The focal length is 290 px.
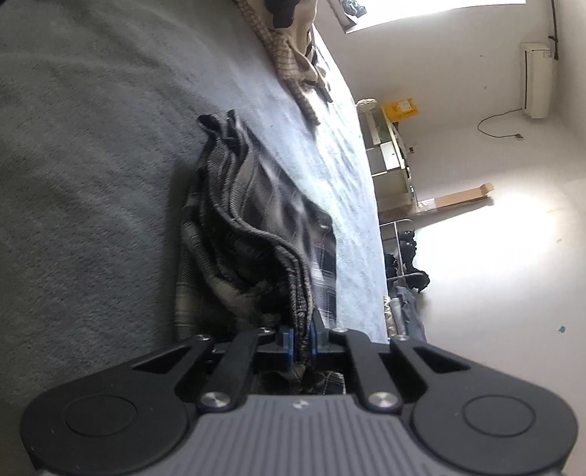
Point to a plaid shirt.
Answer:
[256, 234]

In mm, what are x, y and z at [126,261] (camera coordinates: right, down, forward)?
(-97, 12, 144)

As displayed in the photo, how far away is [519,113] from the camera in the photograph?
1.983 meters

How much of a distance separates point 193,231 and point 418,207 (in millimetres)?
2127

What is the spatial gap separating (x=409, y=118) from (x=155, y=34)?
8.269ft

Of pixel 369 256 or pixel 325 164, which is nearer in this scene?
pixel 325 164

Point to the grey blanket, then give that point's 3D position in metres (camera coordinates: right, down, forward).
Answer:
(80, 188), at (-0.118, -0.029, 0.124)

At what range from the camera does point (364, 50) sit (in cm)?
186.2

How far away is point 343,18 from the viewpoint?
5.620 feet

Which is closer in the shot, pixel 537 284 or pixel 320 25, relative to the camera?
pixel 537 284

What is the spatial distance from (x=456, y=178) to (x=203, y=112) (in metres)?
2.333

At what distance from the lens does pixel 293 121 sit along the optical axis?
0.475 metres

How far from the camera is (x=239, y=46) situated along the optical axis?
0.349m

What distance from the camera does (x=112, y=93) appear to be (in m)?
0.149

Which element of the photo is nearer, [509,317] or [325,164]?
[325,164]

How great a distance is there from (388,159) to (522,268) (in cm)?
126.0

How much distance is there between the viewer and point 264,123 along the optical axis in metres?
0.362

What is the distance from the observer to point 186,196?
202 mm

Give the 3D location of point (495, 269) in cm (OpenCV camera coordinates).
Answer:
(140.6, 20.1, 160.8)
